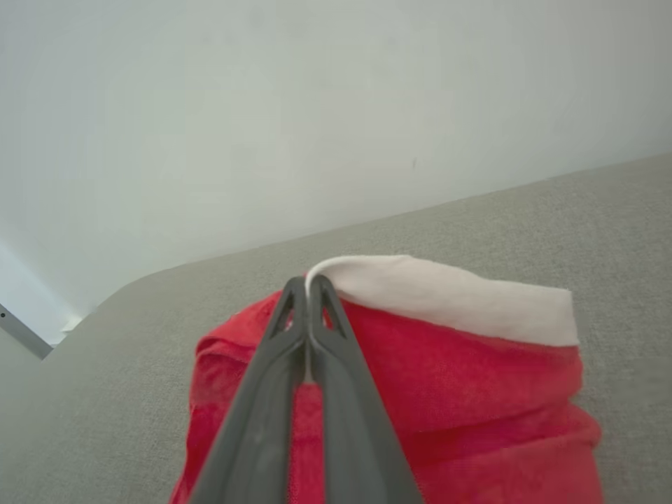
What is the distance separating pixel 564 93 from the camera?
0.431m

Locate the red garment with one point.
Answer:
(467, 414)

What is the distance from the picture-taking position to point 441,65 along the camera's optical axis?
0.448 m

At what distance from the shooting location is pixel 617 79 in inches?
16.16

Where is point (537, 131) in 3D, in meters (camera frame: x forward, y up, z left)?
(0.460, 0.153, -0.257)

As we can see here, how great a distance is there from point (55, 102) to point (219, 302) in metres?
0.547

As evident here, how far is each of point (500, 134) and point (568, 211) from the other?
22.4cm

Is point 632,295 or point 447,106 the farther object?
point 447,106

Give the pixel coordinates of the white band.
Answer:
[453,297]

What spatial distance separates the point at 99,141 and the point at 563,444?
30.95 inches

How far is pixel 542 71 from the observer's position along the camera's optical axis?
0.426 m

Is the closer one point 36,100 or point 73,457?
point 73,457

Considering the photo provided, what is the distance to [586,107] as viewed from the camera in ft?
1.418

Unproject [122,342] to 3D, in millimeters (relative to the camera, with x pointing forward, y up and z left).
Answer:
(412, -114, 270)

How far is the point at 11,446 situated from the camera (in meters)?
0.332

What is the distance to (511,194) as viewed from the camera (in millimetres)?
356

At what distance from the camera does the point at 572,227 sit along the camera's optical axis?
0.266 m

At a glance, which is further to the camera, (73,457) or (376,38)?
(376,38)

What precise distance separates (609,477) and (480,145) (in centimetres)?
43.1
